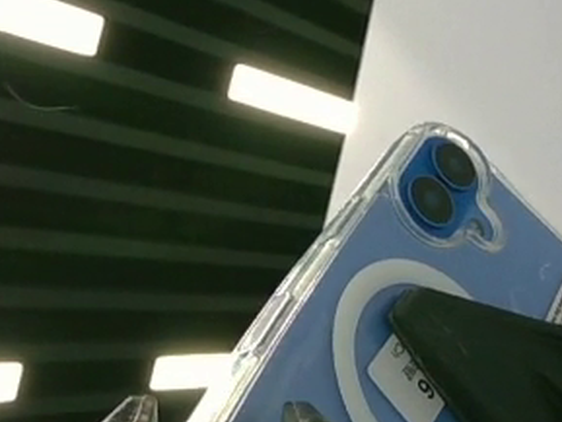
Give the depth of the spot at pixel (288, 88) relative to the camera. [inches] Roughly 101.0 in.
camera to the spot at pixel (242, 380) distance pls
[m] Roughly 0.161 m.
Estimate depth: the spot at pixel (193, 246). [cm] Roughly 250.8 cm.
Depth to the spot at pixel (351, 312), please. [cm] Roughly 17.6 cm.
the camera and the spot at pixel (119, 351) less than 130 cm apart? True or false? False.
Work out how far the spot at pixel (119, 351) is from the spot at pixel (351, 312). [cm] Roughly 232.5 cm.
